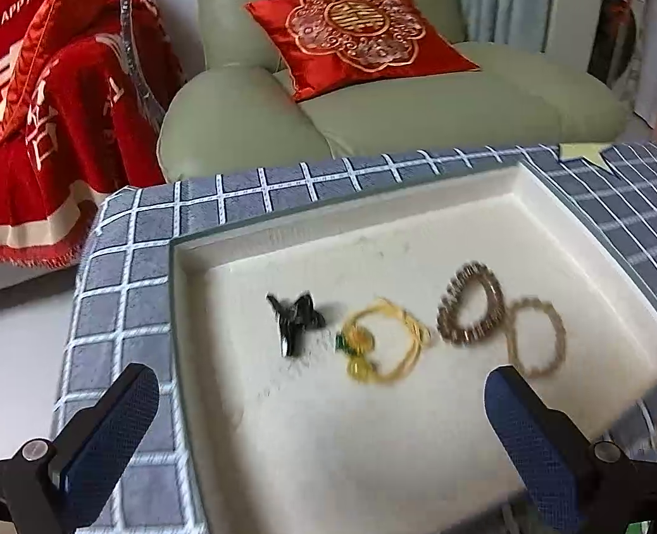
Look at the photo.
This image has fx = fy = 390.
Prompt: depth of point (353, 291)
Use a full sentence.
Response: The camera is separated from point (353, 291) by 25.2 centimeters.

Prompt: depth of point (187, 502)
Use a full sentence.
Response: The camera is separated from point (187, 502) by 16.5 centimeters.

Prompt: depth of point (478, 294)
Use a full sentence.
Response: The camera is separated from point (478, 294) by 24.5 centimeters.

Prompt: depth of point (254, 336)
Use a full sentence.
Response: The camera is separated from point (254, 336) by 23.0 centimeters.

Prompt: depth of point (90, 119)
Use a full sentence.
Response: The camera is separated from point (90, 119) by 57.7 centimeters.

Prompt: depth of point (404, 236)
Use a full sentence.
Response: The camera is separated from point (404, 236) by 28.6 centimeters.

